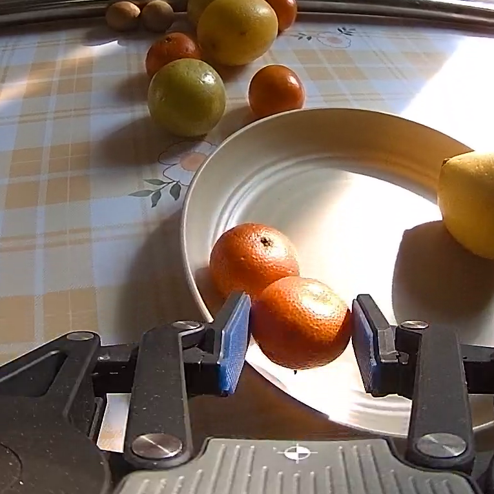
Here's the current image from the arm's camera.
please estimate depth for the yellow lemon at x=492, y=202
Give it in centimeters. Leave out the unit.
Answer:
22.3
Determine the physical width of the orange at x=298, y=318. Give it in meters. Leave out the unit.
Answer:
0.029
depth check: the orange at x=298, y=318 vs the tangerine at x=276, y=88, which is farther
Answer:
tangerine
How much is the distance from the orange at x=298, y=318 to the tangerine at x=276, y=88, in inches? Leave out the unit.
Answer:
7.5
